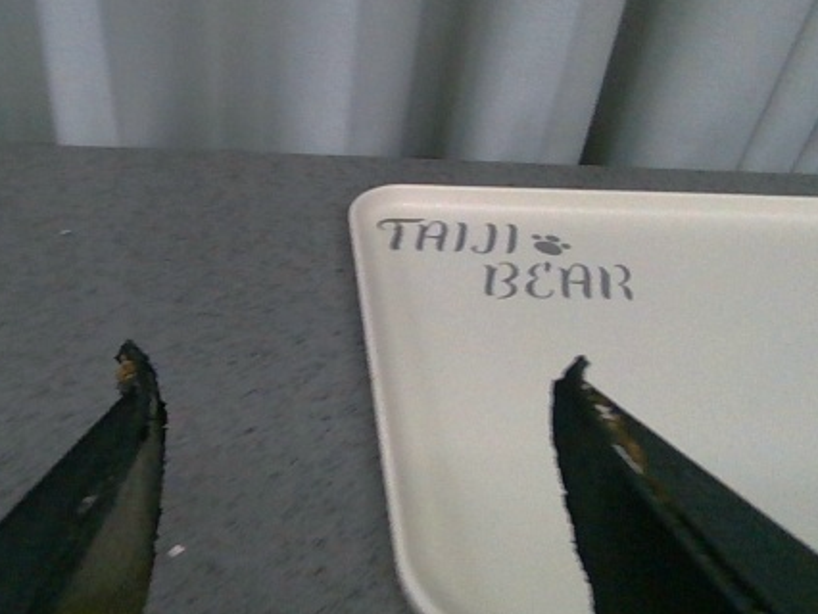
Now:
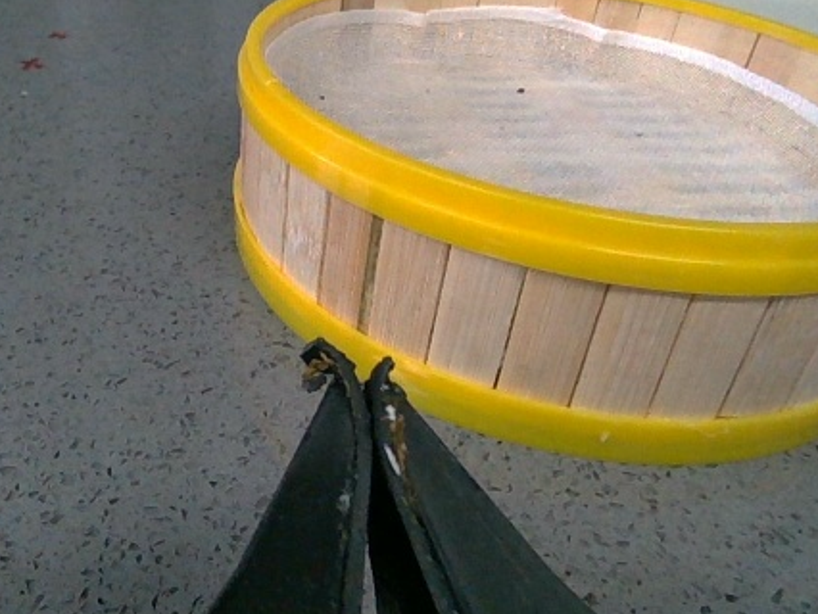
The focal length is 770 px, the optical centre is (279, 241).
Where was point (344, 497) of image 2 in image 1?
on the gripper
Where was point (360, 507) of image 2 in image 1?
on the gripper
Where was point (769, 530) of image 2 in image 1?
out of view
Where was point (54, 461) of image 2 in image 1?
out of view
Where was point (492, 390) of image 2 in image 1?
out of view
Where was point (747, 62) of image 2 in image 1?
out of view
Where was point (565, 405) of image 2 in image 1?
out of view
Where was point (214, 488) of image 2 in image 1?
out of view
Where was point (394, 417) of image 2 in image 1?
on the gripper
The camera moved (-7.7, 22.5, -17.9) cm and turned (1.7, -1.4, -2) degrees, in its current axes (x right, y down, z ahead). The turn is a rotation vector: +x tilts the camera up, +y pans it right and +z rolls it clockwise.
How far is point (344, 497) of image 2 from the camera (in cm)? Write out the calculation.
Match in image 1: it moves with the camera, so can't triangulate
Depth by eye ≈ 7.5 cm
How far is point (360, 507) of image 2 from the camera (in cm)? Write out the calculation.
Match in image 1: it moves with the camera, so can't triangulate
Depth by eye ≈ 7.4 cm
